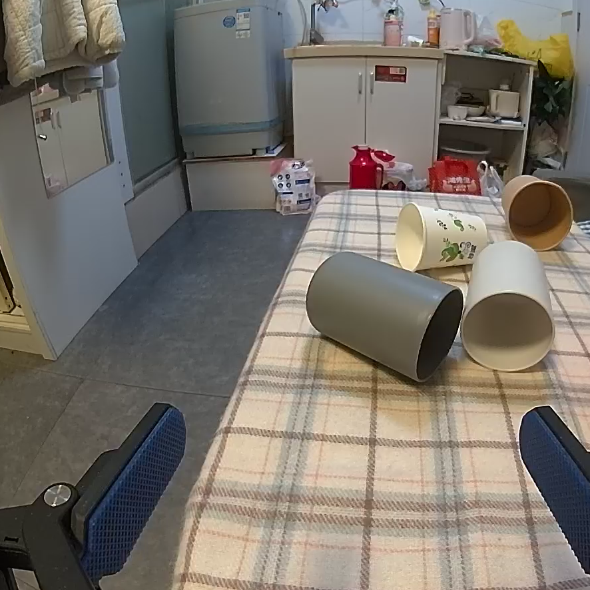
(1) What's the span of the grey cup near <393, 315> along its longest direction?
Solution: ~11.6 cm
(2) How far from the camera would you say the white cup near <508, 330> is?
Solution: ~29.4 cm
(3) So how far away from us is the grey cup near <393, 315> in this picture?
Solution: ~26.5 cm
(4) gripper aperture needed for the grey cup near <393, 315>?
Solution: ~6.5 cm
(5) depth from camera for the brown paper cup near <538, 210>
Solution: ~49.4 cm
